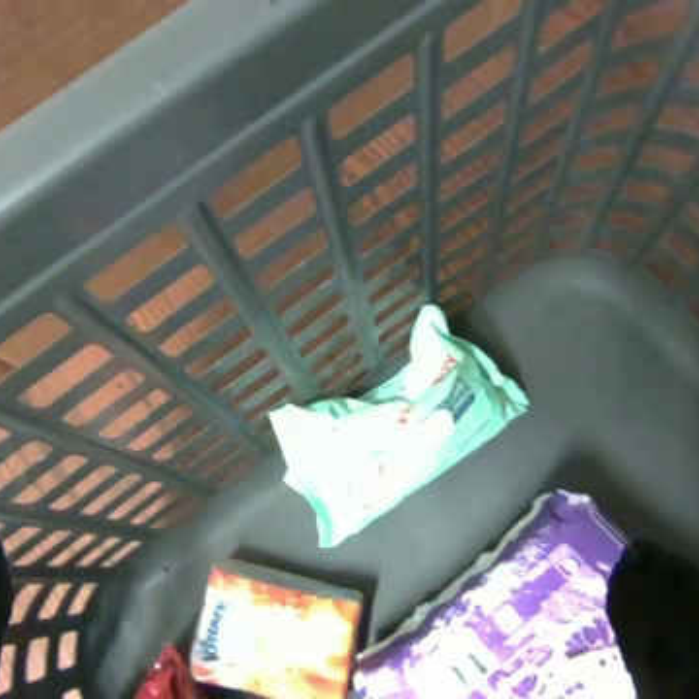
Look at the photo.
left or right of the jaws: the pale green packet
(a) left
(b) right
(b) right
How far must you still advance to be level with the pale green packet?
(a) 17.5 cm
(b) 27.2 cm
(c) 11.2 cm
(d) 42.5 cm
(a) 17.5 cm
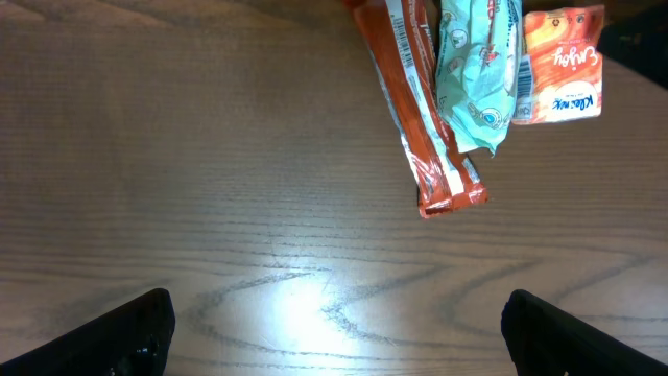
left or right of the jaws: the teal packet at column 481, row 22
(a) right
(b) left
(a) right
How far must you still advance to be level with the orange wrapper at column 567, row 46?
(a) 68.1 cm
(b) 16.9 cm
(c) 26.8 cm
(d) 42.7 cm
(b) 16.9 cm
